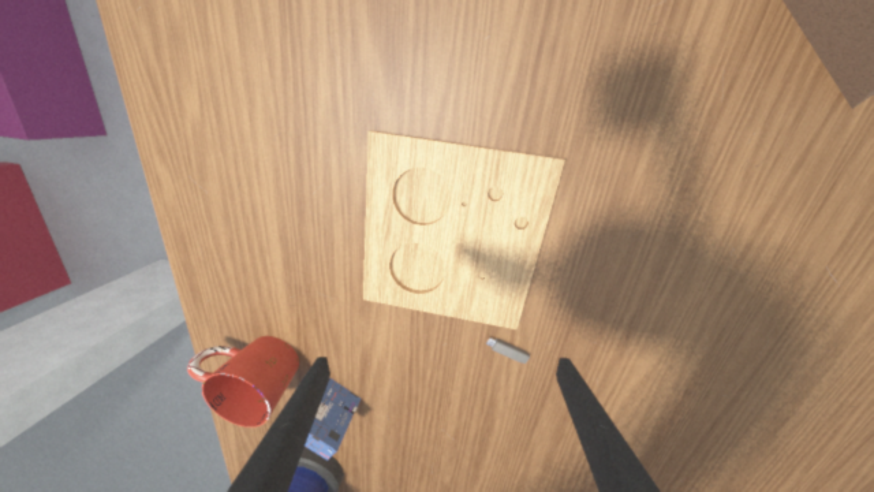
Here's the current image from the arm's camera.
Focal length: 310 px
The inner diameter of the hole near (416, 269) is 5.0 centimeters.
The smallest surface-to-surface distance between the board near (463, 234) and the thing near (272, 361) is 11.9 centimeters.
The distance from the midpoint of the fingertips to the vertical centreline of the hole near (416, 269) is 5.4 centimeters.
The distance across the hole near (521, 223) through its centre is 1.1 centimeters.
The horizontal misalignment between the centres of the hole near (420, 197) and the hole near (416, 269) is 6.5 centimeters.
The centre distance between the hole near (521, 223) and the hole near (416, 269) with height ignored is 9.7 centimeters.
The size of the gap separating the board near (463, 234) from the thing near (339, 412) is 12.6 centimeters.
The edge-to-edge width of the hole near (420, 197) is 4.7 centimeters.
